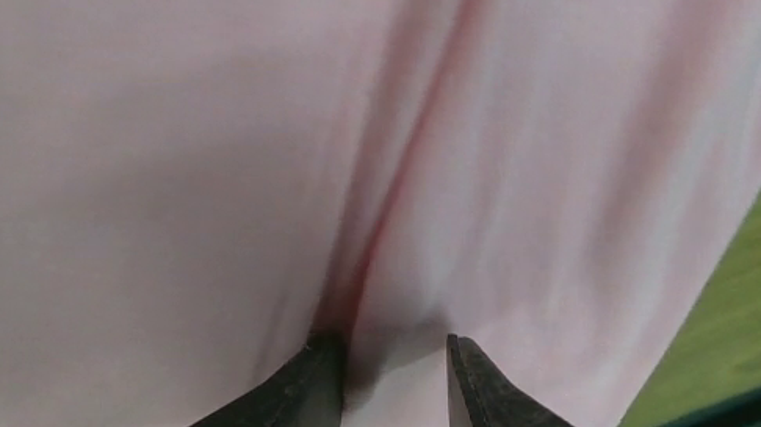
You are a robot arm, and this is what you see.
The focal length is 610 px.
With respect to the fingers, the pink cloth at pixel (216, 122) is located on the left.
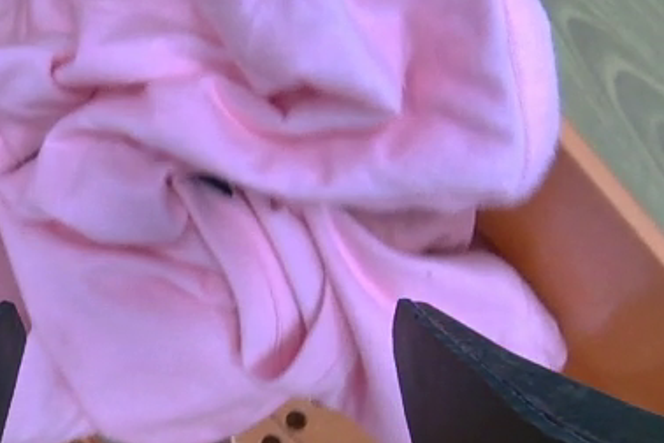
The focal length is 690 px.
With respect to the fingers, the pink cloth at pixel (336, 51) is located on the right.
